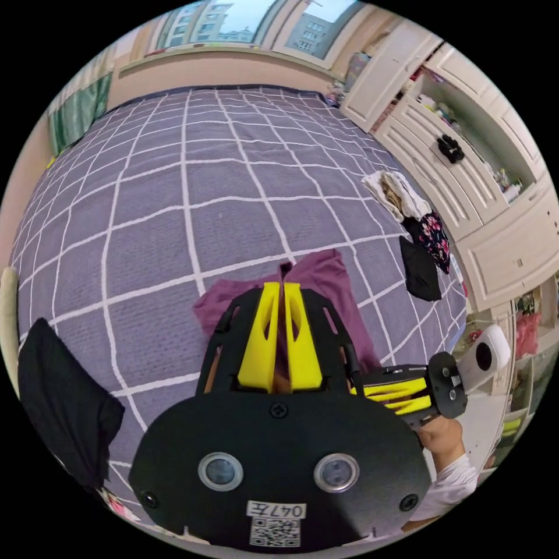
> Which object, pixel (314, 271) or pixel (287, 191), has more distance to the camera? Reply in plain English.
For pixel (314, 271) versus pixel (287, 191), the deeper object is pixel (287, 191).
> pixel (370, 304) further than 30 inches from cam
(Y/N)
N
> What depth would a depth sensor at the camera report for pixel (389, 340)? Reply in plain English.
The camera depth at pixel (389, 340) is 14.4 inches.
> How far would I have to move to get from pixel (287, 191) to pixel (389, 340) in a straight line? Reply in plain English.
The distance from pixel (287, 191) to pixel (389, 340) is 19.3 inches.
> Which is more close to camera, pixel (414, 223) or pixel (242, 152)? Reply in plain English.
When pixel (414, 223) and pixel (242, 152) are compared by distance to the camera, the closer is pixel (242, 152).
